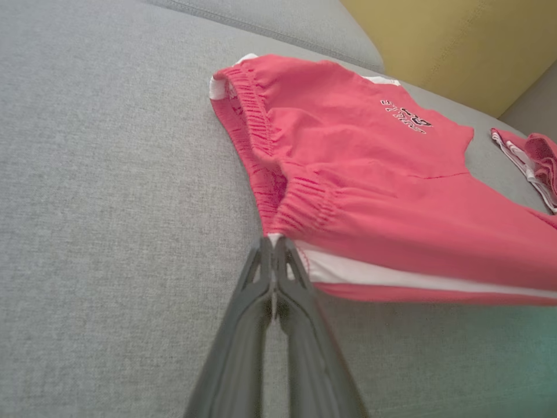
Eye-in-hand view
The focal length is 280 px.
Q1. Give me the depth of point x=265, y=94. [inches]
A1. About 8.3 in from the camera.

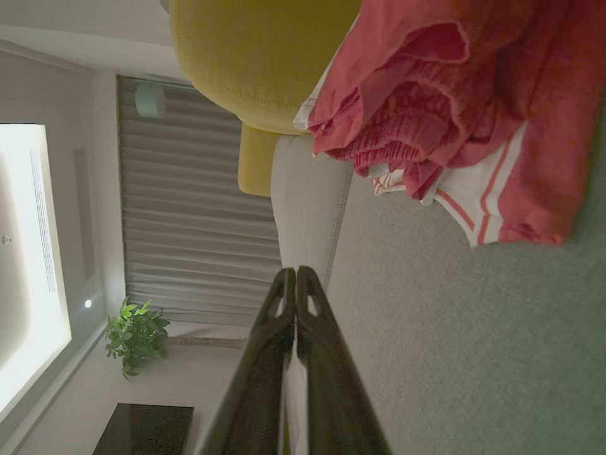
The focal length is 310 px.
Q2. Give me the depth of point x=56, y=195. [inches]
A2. About 116.9 in from the camera.

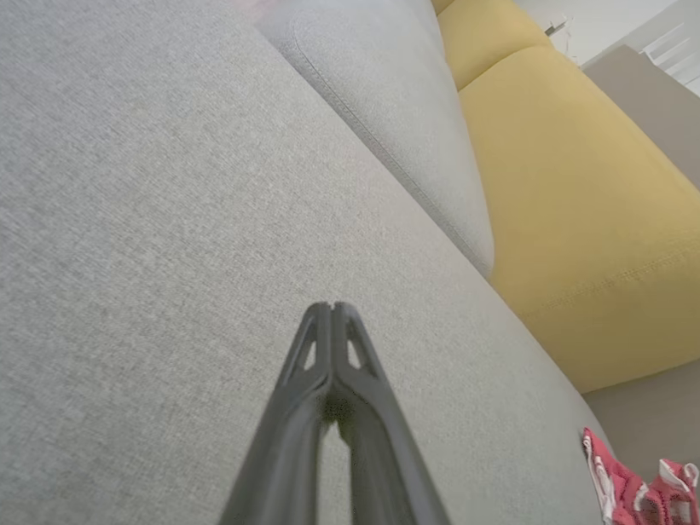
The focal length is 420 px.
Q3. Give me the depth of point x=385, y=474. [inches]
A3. About 2.4 in from the camera.

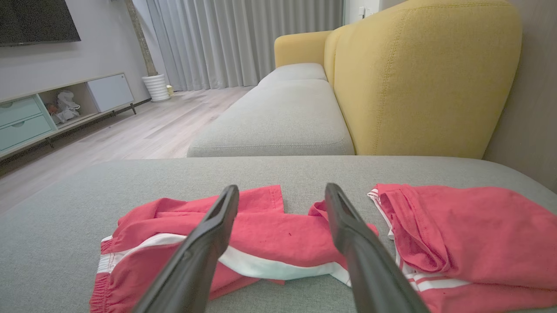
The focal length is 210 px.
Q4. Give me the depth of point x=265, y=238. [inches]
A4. About 8.9 in from the camera.

